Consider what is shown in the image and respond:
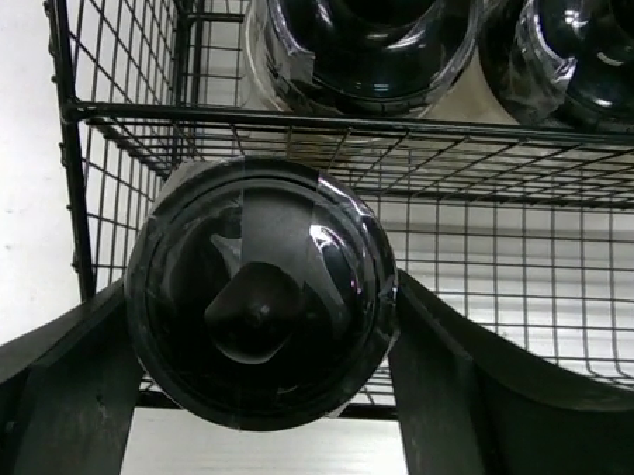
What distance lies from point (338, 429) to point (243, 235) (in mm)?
182

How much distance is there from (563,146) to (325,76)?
0.059 metres

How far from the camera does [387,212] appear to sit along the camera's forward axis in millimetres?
275

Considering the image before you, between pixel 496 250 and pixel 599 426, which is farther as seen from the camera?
pixel 496 250

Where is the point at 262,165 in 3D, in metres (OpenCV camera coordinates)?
(-0.012, -0.016, 0.121)

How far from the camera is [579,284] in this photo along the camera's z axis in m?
0.284

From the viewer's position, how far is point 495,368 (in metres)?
0.084

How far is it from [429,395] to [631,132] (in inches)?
3.02

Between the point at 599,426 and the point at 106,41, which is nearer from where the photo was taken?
the point at 599,426

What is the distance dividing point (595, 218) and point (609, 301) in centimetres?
4.2

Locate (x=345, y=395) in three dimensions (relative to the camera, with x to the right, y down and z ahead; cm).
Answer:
(0.6, 3.5, 12.4)

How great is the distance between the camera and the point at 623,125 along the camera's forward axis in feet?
0.444

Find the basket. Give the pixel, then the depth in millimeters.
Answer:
(75, 110), 117 millimeters

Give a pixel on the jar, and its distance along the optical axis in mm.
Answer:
(257, 278), 109 mm

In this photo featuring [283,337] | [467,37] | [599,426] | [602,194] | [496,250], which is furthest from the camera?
[496,250]

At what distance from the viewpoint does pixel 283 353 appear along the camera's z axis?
12.0 centimetres

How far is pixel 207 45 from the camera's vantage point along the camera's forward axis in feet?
0.901

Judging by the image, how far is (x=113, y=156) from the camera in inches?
10.66

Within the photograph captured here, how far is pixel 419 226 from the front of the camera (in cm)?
27.6
